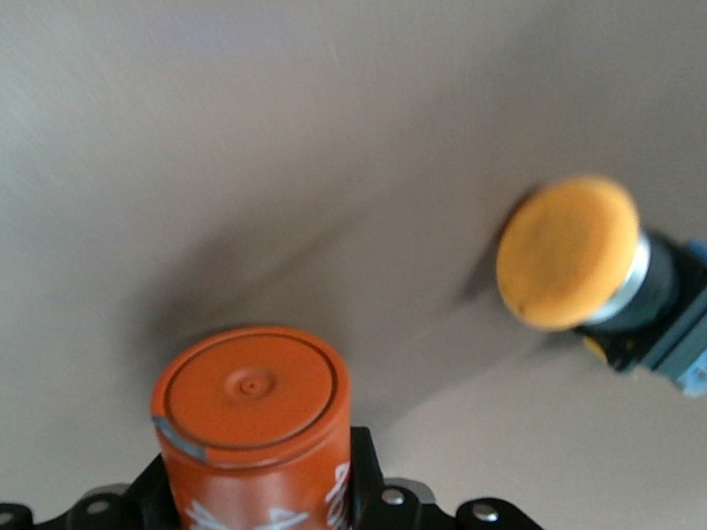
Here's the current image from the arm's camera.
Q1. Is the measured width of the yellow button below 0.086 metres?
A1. yes

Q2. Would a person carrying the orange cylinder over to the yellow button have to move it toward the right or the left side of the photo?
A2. right

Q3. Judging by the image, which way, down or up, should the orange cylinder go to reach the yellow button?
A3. up

